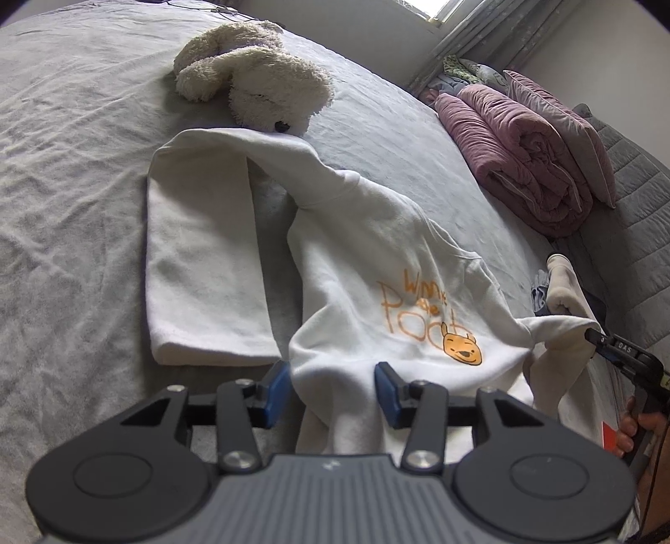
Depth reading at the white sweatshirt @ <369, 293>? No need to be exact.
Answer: 28 centimetres
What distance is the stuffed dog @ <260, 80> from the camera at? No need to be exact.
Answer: 29 centimetres
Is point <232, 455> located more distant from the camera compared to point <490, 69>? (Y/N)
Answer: N
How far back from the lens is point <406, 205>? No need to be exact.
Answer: 33 centimetres
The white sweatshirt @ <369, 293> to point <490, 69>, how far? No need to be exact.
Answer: 188 centimetres
